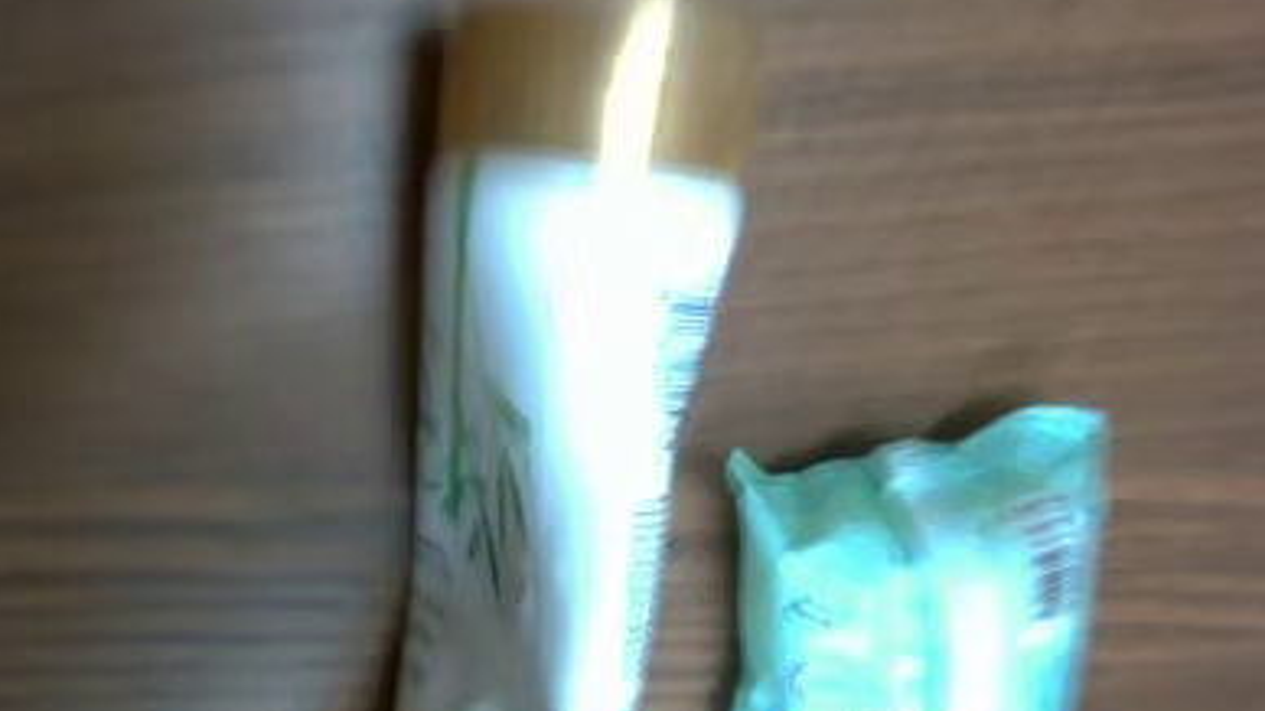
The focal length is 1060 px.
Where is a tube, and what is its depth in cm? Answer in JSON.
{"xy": [595, 96], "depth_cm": 14.8}
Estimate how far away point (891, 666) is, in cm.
20.3
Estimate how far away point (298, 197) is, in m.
0.184
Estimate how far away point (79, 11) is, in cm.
16.8
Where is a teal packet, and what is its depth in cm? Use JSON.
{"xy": [921, 549], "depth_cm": 20.2}
